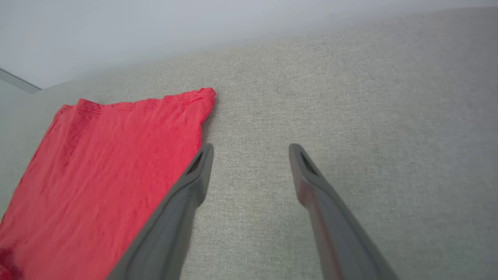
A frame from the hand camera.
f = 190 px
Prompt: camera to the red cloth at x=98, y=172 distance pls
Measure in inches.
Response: 9.7 inches

